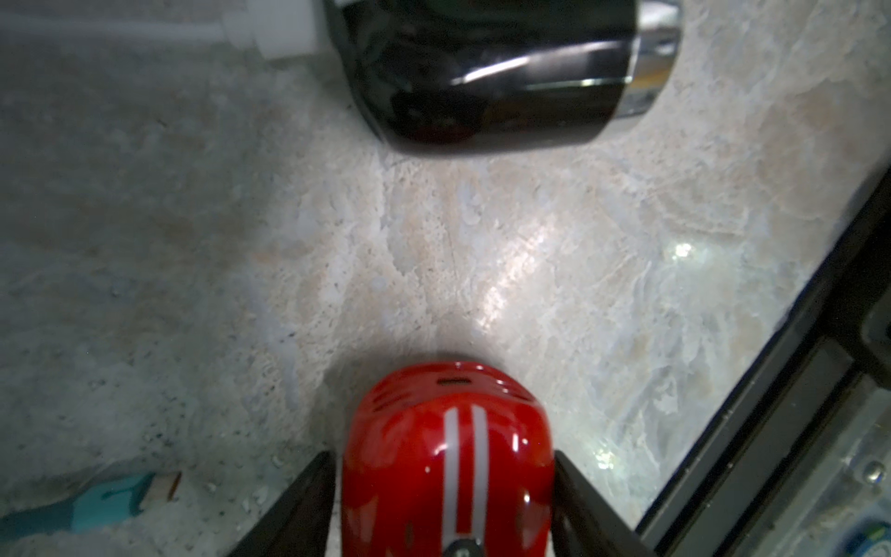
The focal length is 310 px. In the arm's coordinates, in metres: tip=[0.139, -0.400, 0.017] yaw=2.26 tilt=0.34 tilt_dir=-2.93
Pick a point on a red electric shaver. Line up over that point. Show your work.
Red electric shaver: pixel (448, 434)
Where the gripper would land: (439, 460)
Error right in the image ≈ -0.002 m
Error up in the image ≈ 0.025 m
Image right, in the arm's axes = (cos(yaw), sin(yaw)) = (cos(2.26), sin(2.26)) = (-0.636, 0.772)
Image up, in the arm's axes = (-sin(yaw), cos(yaw)) = (-0.772, -0.636)
Move = error right × image right + error up × image up = -0.002 × (-0.636, 0.772) + 0.025 × (-0.772, -0.636) = (-0.018, -0.017) m
Target = tip + move = (0.139, -0.400) + (-0.018, -0.017) = (0.121, -0.417) m
Distance to move = √((-0.018)² + (-0.017)²) = 0.025 m
Lined up before the move (within 0.02 m)? 0.025 ≥ 0.02, so no
